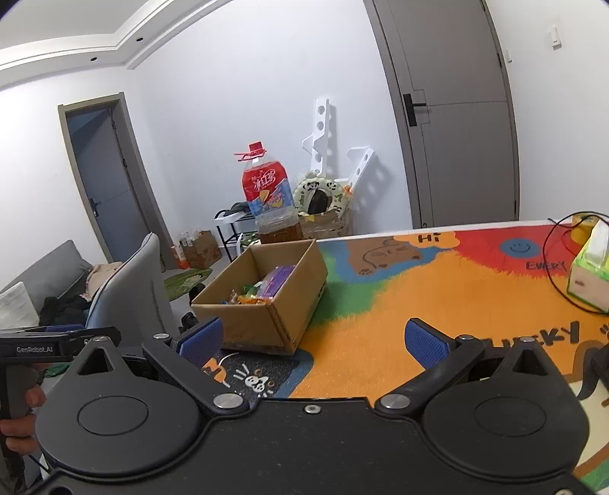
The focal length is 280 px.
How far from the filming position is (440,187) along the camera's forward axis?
6.226 feet

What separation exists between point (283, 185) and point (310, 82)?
1.604 meters

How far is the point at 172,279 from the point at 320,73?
234.9cm

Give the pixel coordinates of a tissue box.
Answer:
[589, 266]

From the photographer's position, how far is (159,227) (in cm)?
273.1

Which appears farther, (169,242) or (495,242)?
(169,242)

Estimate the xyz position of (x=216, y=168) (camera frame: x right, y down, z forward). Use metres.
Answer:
(-0.871, -0.746, 2.404)

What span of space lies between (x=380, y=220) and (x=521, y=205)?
113.8cm

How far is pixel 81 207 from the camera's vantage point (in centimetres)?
181.9

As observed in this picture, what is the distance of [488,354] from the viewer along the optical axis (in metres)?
0.078

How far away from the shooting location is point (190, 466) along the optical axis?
36 millimetres

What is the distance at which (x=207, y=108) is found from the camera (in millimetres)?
2135

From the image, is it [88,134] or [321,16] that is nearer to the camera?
[321,16]

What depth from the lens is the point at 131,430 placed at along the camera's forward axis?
4.0cm

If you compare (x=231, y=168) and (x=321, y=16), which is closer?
(x=321, y=16)

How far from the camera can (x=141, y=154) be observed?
98.20 inches

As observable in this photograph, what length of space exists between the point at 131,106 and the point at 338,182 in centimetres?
236.5

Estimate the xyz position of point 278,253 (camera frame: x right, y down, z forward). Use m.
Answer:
(-0.067, 0.004, 0.562)
